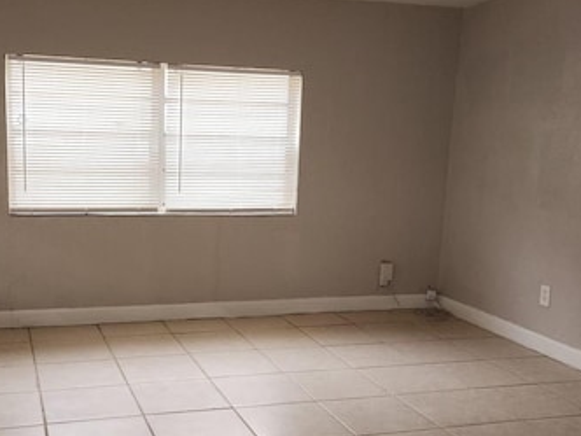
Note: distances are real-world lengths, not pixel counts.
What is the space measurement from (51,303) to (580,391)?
313 centimetres

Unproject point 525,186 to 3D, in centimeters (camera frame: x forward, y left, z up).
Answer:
(439, -145, 19)

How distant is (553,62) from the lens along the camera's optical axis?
4.16 m

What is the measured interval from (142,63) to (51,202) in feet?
3.48

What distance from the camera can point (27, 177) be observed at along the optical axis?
164 inches

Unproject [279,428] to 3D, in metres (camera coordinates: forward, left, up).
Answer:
(2.93, 0.05, -0.91)

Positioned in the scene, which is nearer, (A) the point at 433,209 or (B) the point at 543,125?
(B) the point at 543,125

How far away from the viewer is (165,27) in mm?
4349

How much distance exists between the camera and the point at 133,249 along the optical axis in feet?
14.6

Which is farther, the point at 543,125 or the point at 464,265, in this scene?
the point at 464,265

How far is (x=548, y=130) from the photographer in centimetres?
420

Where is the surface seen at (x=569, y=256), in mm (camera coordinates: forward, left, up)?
(4054, -1587, -225)

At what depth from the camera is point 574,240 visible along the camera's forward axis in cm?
401

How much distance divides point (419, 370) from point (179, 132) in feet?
7.00

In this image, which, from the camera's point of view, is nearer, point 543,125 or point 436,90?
point 543,125

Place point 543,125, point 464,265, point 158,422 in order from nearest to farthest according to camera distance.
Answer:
point 158,422
point 543,125
point 464,265

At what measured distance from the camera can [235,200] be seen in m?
4.71

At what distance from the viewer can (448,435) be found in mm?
2976

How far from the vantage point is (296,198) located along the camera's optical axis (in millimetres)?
4836

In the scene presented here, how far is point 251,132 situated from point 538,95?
71.2 inches

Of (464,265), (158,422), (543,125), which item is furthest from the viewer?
(464,265)

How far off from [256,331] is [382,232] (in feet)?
4.22

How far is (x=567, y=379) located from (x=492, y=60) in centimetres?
212
